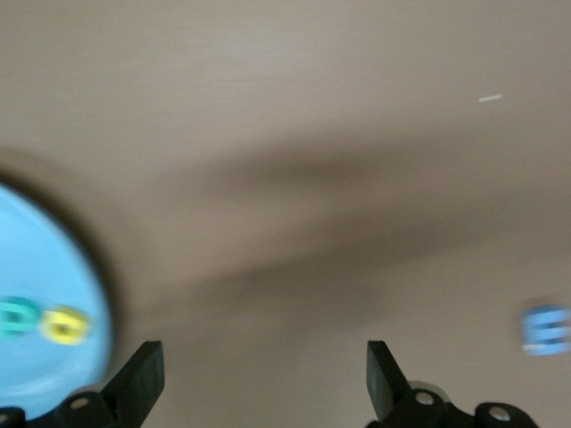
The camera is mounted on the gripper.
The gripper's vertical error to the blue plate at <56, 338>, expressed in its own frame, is 2.7 centimetres down.
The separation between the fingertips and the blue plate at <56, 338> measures 16.7 centimetres.
